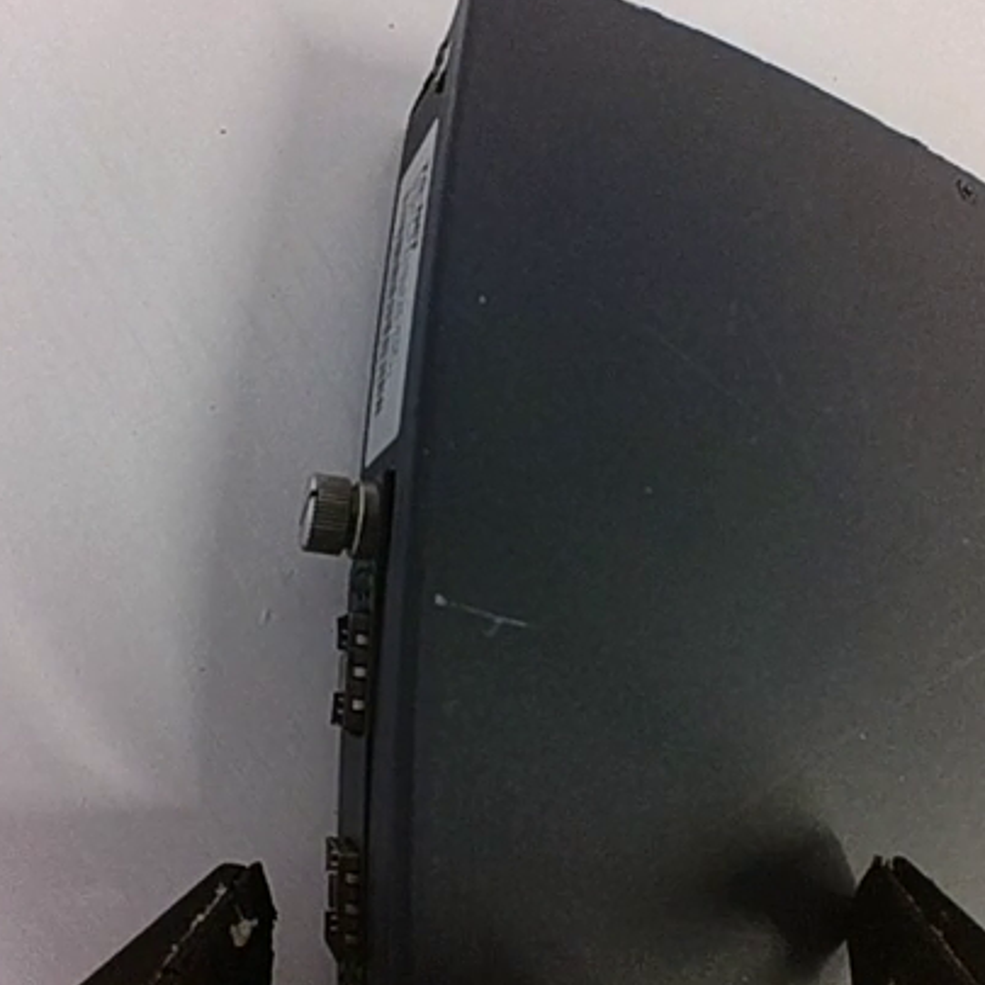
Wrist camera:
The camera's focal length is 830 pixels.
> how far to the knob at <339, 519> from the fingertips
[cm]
5.6 centimetres
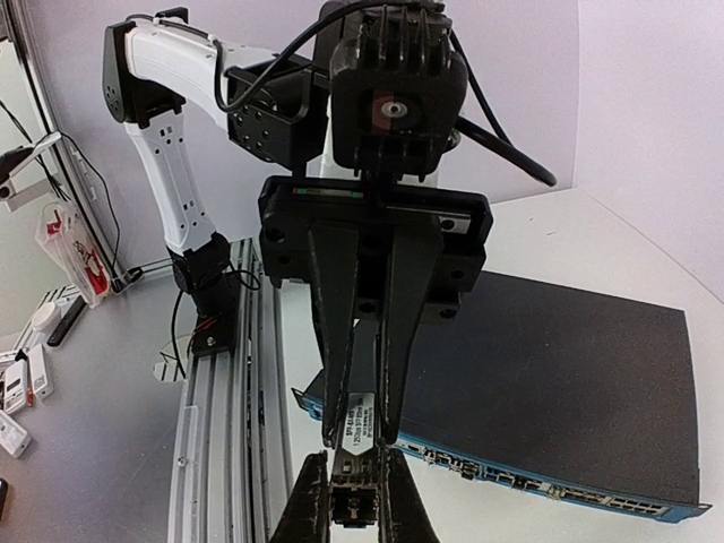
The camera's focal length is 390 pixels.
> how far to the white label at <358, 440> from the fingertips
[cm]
1.6 centimetres
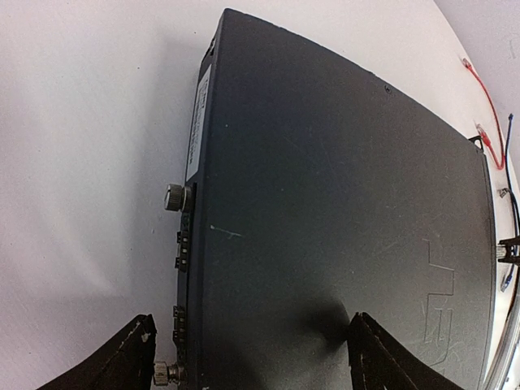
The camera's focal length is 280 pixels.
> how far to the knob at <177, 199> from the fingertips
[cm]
5.6 centimetres
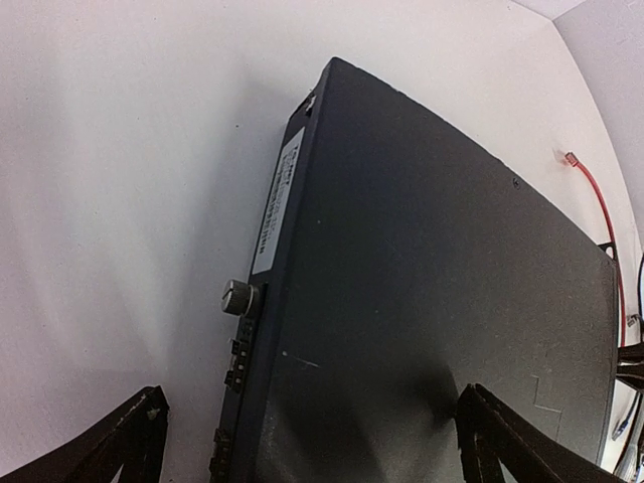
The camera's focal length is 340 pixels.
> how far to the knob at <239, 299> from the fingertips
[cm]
4.0 centimetres
